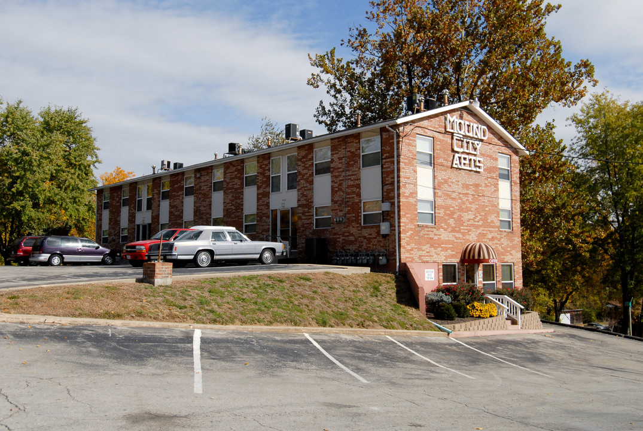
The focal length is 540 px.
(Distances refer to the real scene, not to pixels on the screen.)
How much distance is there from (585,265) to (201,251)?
33.2 metres

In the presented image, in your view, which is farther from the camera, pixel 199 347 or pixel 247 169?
pixel 247 169

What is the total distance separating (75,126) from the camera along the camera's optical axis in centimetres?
4347

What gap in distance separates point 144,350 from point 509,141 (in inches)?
899

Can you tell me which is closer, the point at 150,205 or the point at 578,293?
the point at 150,205

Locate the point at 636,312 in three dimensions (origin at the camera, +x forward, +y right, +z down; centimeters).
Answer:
(4456, 2595, 800)

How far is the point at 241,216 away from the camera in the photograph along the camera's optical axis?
93.0 ft

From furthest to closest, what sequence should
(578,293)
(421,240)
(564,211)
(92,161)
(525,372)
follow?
(578,293) > (92,161) > (564,211) > (421,240) > (525,372)

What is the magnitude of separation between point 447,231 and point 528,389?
44.1 feet

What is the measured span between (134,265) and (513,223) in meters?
18.0

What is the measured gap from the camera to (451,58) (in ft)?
109

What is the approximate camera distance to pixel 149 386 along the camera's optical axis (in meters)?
7.52

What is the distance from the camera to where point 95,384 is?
290 inches

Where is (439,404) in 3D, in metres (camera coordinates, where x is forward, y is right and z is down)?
(8.09, 1.76, 2.82)

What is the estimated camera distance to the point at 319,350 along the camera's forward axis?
1184 centimetres

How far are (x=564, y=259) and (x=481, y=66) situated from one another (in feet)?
60.3

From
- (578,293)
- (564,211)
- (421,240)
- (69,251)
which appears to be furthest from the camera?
(578,293)

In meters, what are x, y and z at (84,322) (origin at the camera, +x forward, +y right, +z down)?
(11.16, -4.88, 2.20)

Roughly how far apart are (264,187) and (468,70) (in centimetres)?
1584

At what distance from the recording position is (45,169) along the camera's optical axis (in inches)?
1522

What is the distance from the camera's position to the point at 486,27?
33.0 meters

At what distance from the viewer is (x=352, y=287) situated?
18844 millimetres

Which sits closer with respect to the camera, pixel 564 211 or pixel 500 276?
pixel 500 276
